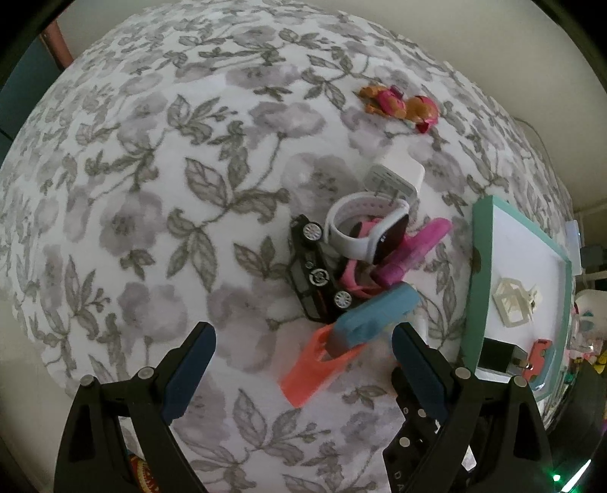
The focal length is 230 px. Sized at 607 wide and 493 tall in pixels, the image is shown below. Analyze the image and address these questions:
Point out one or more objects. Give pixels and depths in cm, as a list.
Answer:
- orange card (319, 372): 11.7 cm
- blue-and-yellow cutter (376, 315): 12.0 cm
- black toy car (315, 273): 13.7 cm

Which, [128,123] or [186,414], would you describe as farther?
[128,123]

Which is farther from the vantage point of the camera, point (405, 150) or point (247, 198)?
point (405, 150)

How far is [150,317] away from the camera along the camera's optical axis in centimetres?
14.7

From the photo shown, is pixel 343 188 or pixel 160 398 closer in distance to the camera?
pixel 160 398

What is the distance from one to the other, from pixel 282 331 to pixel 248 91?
8.74 inches

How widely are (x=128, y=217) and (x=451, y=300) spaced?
11.47 inches

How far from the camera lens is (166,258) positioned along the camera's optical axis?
155mm

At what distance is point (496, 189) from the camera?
20.4cm

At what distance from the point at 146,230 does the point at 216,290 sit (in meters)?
0.08

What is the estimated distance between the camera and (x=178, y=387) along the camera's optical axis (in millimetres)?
68

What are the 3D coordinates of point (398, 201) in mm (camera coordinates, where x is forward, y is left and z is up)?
(151, -68, 42)

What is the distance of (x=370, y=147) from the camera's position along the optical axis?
188 millimetres

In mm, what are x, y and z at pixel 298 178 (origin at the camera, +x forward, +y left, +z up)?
(175, 3, 64)

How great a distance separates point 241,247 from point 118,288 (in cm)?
11.2

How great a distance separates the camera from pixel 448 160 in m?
0.20

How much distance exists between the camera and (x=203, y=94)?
0.579ft

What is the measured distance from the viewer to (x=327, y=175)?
17.9 centimetres
